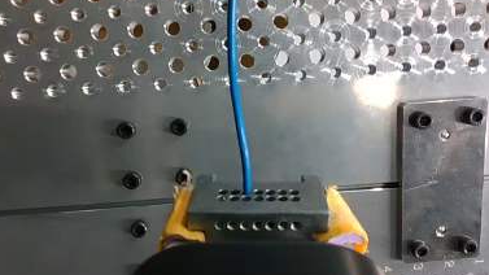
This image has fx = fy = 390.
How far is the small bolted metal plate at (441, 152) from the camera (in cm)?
24.2
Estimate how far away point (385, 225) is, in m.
0.244
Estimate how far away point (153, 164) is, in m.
0.231
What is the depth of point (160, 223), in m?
0.238
